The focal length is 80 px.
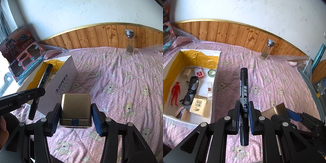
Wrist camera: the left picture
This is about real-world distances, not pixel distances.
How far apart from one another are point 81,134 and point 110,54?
1.767ft

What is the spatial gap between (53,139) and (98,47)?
0.753 metres

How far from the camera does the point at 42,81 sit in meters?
0.153

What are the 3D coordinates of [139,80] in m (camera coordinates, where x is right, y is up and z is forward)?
(0.287, 0.011, 0.302)

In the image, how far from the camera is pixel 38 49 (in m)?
0.745

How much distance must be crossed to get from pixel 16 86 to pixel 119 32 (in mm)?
1117

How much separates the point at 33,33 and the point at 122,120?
3.999 feet

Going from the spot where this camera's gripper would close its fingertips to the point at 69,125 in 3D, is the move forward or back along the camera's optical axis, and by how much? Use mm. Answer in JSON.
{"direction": "back", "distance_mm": 35}

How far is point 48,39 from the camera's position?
76.5cm

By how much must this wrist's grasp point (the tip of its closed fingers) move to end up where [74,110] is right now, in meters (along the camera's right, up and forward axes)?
(-0.001, 0.001, -0.023)

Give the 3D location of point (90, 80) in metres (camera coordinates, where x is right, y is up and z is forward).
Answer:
(0.043, 0.003, 0.389)

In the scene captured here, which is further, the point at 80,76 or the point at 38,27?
the point at 38,27

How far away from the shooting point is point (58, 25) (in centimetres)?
60.9

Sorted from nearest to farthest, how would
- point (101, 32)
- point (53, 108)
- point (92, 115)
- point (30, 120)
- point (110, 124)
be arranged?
point (110, 124)
point (92, 115)
point (53, 108)
point (30, 120)
point (101, 32)

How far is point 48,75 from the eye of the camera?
163mm

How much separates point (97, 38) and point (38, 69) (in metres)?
0.553

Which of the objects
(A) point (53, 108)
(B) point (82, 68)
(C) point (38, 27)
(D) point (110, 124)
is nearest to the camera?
(D) point (110, 124)

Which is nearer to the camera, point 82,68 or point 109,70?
point 109,70

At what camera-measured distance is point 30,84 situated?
380 mm

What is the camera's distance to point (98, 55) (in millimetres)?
554

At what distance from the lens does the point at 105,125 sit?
0.234 feet

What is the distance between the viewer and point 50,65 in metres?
0.170

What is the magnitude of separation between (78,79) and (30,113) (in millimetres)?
317

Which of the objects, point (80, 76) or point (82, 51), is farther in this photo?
point (82, 51)

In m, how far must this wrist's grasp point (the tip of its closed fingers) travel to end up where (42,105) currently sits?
0.152

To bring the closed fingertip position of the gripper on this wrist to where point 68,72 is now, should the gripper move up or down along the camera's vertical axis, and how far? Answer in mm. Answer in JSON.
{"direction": "up", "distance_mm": 83}

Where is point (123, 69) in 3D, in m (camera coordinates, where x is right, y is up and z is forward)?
(0.232, 0.065, 0.379)
